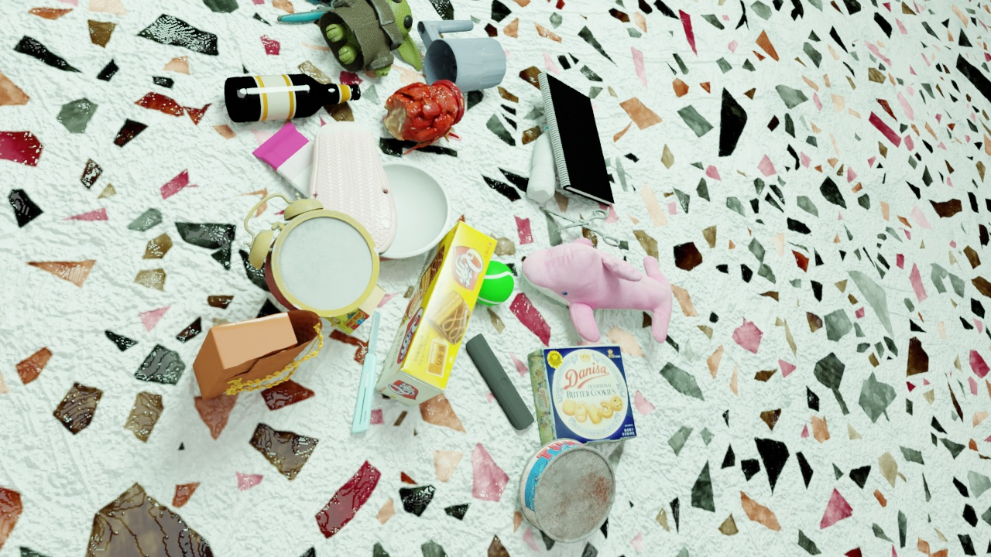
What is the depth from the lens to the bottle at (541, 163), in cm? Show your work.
Opposite edges: (548, 130), (537, 203)
Real size across the view ≈ 12.0 cm
Size in the image = √((548 - 537)² + (203 - 130)²) = 74 px
Focal length ≈ 710 px
Depth = focal length · real size / size in the image = 710 · 12.0 / 74 = 115.1 cm
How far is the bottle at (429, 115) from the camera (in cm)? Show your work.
Opposite edges: (384, 107), (465, 107)
Real size across the view ≈ 12.0 cm
Size in the image = 465 - 384 = 81 px
Depth = focal length · real size / size in the image = 710 · 12.0 / 81 = 105.2 cm
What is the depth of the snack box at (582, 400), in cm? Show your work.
Opposite edges: (533, 394), (628, 394)
Real size across the view ≈ 14.1 cm
Size in the image = 628 - 533 = 95 px
Depth = focal length · real size / size in the image = 710 · 14.1 / 95 = 105.4 cm
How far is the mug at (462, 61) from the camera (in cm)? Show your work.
Opposite edges: (424, 57), (506, 57)
Real size across the view ≈ 12.9 cm
Size in the image = 506 - 424 = 82 px
Depth = focal length · real size / size in the image = 710 · 12.9 / 82 = 111.7 cm
